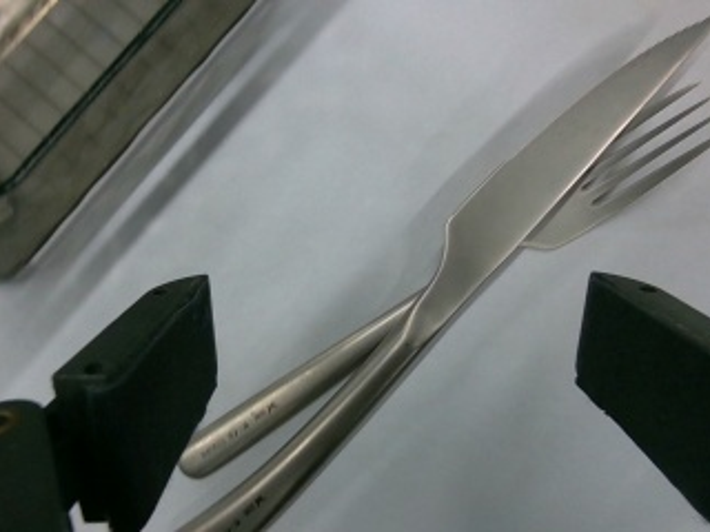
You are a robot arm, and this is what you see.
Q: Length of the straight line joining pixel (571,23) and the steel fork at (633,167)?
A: 2.1 inches.
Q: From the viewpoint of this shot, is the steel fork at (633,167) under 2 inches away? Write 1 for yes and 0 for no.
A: 0
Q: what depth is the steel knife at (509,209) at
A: 5.6 inches.
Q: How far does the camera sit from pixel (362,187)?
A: 6.3 inches.
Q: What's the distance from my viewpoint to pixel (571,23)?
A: 6.3 inches.
